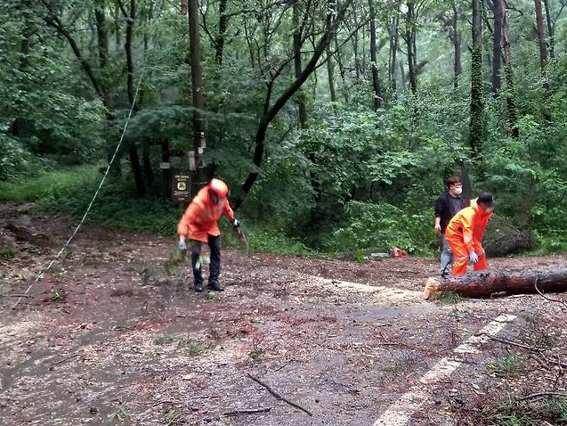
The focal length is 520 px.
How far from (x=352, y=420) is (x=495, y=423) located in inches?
37.5

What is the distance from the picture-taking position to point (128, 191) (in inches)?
603

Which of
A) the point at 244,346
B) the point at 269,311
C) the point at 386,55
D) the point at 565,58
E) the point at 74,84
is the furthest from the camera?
the point at 386,55

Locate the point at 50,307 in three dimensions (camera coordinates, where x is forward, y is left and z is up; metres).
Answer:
(7.23, 3.22, -1.31)

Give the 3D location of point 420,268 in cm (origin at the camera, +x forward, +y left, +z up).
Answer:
(1103, -288, -117)

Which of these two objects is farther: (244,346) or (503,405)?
(244,346)

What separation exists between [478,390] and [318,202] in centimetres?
1399

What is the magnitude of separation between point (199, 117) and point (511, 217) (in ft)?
27.9

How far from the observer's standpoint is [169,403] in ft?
13.8

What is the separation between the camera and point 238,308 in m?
6.90

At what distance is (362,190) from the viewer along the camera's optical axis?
18212 mm

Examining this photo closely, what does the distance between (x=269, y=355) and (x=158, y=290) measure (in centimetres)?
341

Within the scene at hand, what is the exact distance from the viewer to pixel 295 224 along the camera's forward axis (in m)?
17.5

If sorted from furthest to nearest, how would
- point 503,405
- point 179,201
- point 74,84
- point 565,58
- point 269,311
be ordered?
point 565,58
point 74,84
point 179,201
point 269,311
point 503,405

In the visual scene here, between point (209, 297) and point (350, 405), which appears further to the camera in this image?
point (209, 297)

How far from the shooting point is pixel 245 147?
541 inches

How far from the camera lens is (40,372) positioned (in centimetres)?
511

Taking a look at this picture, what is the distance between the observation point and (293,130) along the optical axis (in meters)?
15.1

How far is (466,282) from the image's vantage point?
682 centimetres

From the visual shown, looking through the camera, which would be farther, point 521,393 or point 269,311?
point 269,311

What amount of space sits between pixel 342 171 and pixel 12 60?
9.70 m

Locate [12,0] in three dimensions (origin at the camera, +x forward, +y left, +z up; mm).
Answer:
(11919, 6173, 4827)

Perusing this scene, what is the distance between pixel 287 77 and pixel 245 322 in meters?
9.10
